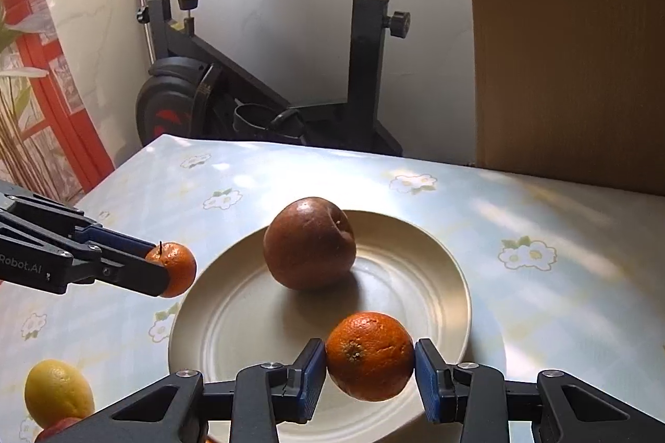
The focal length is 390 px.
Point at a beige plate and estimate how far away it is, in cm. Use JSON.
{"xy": [238, 320], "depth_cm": 26.6}
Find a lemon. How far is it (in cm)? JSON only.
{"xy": [56, 390], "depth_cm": 18.6}
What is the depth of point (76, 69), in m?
0.838
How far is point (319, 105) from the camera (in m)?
0.791
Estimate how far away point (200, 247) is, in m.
0.340
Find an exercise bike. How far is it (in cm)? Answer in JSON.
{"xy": [195, 94], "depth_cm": 83.3}
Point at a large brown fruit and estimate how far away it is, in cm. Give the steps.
Pixel: (308, 242)
Edges: (292, 203), (325, 286)
Size in pixels = √((325 − 292)² + (286 − 203)²) = 89 px
Actual size ≈ 5.9 cm
Depth = focal length × actual size ÷ size in pixels = 390 × 5.9 ÷ 89 = 25.9 cm
